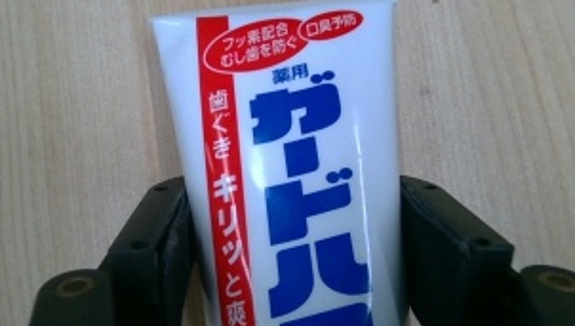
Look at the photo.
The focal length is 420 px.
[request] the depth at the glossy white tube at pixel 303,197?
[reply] 3.0 inches
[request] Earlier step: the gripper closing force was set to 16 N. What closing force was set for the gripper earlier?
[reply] The gripper closing force was set to 16 N.
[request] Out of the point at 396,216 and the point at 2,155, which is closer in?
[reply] The point at 396,216
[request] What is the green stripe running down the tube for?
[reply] The stripe is red, not green; it carries white Japanese text.
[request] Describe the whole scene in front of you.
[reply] You are looking down at a pale wood-grain surface. A white tube with large blue Japanese characters, a red vertical stripe and red ovals near the top is between your black gripper fingers. The lower end of the tube runs out of the frame, and nothing else is on the visible surface.
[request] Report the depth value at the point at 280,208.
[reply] 3.0 inches
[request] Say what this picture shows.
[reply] A white tube with blue and red Japanese printing sits between your two black gripper fingers, above a light wood-grain surface.
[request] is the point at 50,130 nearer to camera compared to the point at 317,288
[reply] No
